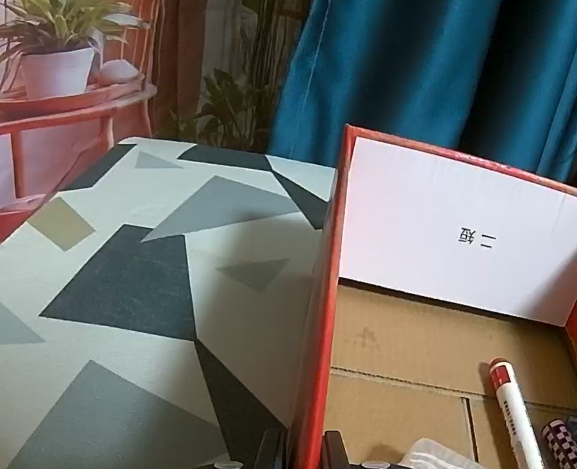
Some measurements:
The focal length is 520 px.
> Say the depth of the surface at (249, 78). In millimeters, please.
I'd say 1105 millimeters.
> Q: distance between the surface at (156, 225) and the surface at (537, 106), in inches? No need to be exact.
Close to 20 inches.
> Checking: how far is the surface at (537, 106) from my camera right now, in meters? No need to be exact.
Approximately 0.64 meters.
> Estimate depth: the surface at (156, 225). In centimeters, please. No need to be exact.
43 centimeters.
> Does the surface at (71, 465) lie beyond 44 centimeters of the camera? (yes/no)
no
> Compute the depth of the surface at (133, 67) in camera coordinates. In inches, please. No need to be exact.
Looks like 35 inches.
